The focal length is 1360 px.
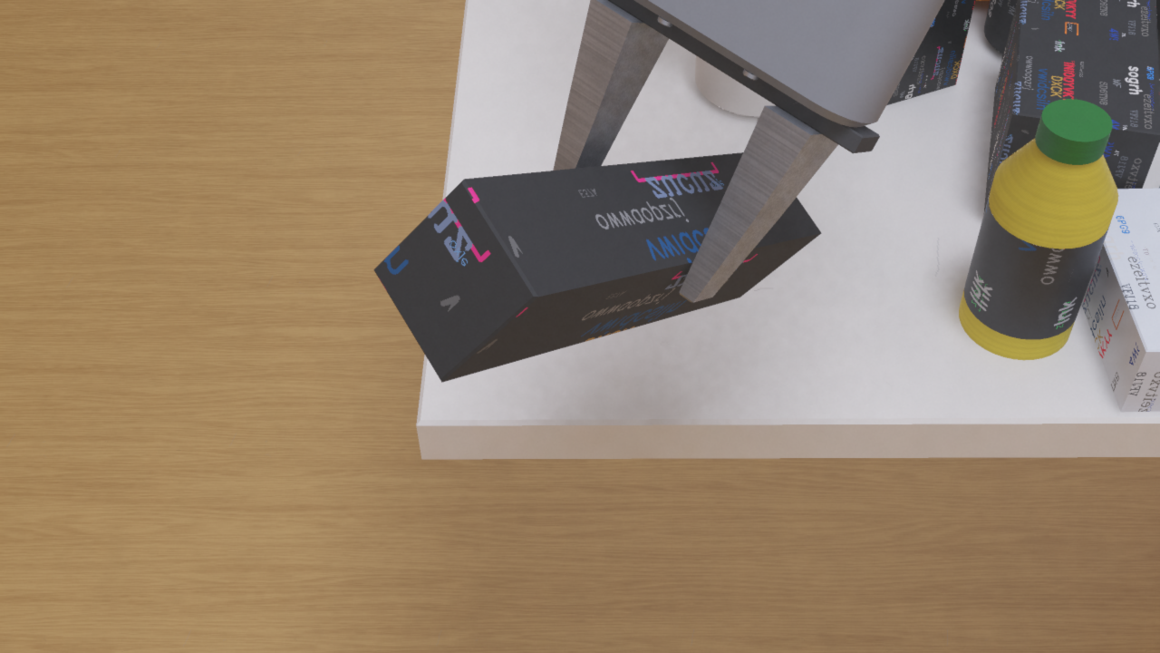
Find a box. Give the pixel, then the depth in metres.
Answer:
(566, 258), 0.386 metres

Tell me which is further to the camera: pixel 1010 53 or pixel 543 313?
pixel 1010 53

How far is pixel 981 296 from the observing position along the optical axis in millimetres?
660

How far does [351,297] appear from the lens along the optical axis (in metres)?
1.978

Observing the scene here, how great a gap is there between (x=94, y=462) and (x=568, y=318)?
1521 mm

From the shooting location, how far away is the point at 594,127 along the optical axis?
44.8 cm

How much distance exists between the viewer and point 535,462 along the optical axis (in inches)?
69.59

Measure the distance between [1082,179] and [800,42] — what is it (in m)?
0.259

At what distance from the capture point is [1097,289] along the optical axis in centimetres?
67.3

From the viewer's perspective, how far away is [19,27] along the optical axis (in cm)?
245.8

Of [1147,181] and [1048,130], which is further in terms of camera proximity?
[1147,181]

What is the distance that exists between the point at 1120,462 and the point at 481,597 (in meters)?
0.834

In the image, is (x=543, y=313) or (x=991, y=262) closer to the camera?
(x=543, y=313)

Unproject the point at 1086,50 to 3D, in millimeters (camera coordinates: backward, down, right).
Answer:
(-717, -145, 266)

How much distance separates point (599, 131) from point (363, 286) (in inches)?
62.00

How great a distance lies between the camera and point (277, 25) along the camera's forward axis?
244.9cm

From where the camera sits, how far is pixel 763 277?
1.737 ft

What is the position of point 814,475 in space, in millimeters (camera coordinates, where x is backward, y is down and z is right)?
(-1745, 191, 300)
